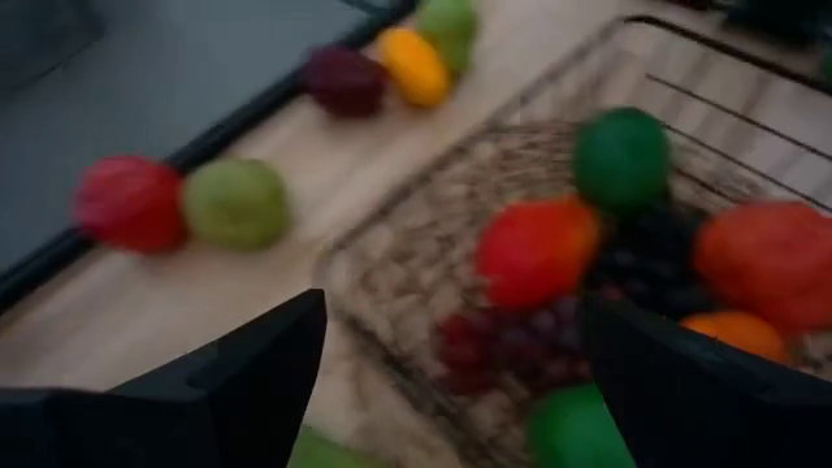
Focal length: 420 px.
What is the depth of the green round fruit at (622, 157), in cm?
29.9
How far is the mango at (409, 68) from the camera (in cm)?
42.0
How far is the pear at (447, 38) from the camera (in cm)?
43.7
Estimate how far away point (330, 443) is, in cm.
25.7
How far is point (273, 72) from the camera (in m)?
1.814
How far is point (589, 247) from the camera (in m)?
0.277
